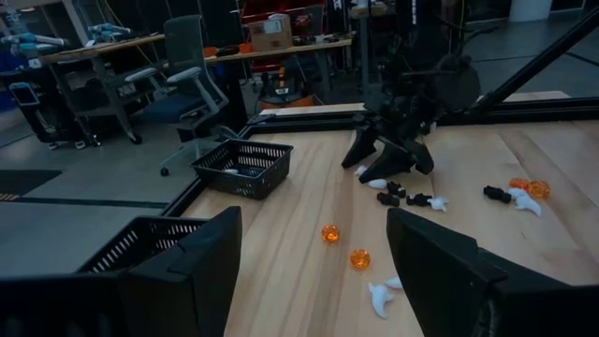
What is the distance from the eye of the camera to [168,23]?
7.647ft

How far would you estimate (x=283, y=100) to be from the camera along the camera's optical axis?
2445 mm

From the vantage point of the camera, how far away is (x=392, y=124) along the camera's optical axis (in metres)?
0.484

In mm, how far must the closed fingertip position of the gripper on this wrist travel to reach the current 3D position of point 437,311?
44

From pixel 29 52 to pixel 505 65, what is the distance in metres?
5.124

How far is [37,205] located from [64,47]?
195.2 cm

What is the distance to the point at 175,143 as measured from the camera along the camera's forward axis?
10.329 ft

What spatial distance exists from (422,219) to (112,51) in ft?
14.226

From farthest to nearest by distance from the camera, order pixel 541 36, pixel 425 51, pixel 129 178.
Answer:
pixel 541 36 > pixel 129 178 > pixel 425 51

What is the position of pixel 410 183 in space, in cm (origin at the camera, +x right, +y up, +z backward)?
(17.0, -2.0, -47.3)

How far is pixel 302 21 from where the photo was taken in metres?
2.745

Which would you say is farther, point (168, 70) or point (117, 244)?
point (168, 70)

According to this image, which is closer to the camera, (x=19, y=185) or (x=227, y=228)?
(x=227, y=228)

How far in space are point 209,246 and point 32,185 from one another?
361.5 centimetres

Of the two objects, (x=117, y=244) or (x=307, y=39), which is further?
(x=307, y=39)

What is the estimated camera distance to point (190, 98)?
2386mm

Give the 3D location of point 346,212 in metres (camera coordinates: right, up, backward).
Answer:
(0.065, -0.060, -0.433)

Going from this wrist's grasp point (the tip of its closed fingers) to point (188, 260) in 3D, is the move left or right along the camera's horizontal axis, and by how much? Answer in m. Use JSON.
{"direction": "left", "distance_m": 0.035}

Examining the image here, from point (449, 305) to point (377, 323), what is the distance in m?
0.238

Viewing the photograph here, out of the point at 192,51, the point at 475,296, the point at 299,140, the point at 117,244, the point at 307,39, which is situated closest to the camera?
the point at 475,296

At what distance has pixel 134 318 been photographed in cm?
4.3

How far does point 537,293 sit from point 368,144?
0.502m

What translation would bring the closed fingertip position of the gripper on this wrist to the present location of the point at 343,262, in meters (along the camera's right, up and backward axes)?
(0.038, -0.088, -0.244)

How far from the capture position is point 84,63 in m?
3.484

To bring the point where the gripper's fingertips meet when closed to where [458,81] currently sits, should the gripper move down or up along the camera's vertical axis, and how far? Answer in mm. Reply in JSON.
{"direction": "up", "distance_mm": 142}

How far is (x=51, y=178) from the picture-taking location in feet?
9.292

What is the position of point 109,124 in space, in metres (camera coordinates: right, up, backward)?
(-2.289, 0.550, -3.574)
